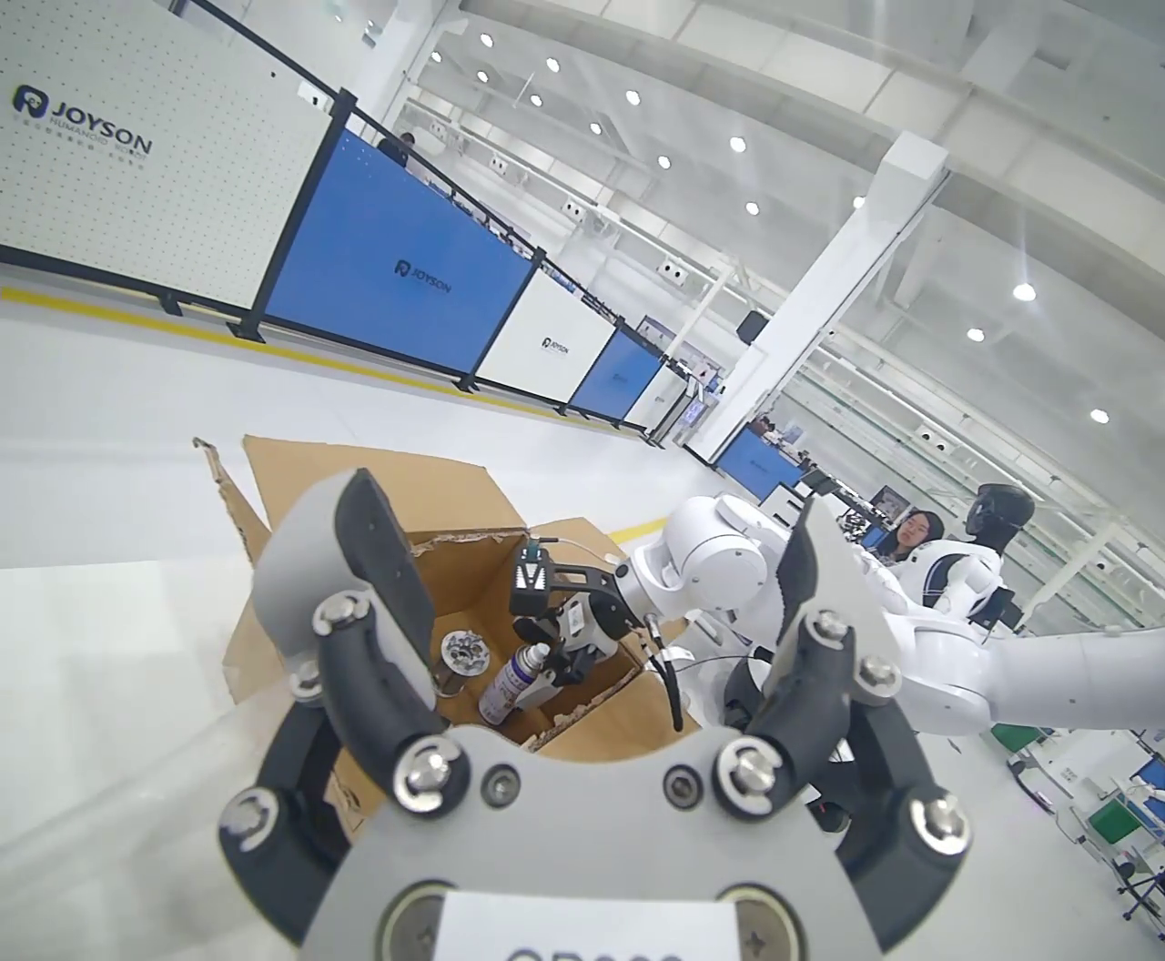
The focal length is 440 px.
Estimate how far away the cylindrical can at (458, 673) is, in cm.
48.6
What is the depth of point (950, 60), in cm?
580.5
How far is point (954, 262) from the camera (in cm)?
733.3
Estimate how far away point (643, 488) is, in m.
4.365
